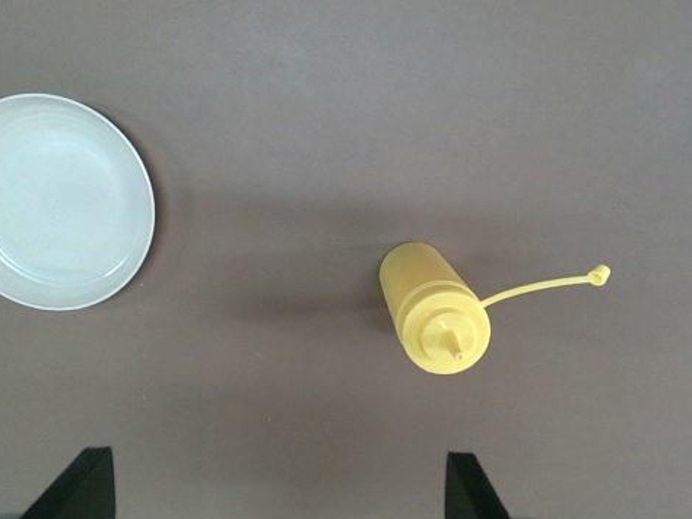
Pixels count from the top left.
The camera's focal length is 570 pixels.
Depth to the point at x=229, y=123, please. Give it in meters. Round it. 0.52
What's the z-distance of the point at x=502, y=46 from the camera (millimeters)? 510
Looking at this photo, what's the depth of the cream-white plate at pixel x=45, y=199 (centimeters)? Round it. 52
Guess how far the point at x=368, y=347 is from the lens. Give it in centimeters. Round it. 57
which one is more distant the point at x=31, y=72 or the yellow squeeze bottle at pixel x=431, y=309 point at x=31, y=72
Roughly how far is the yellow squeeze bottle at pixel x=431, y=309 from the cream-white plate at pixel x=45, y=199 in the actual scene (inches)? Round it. 15
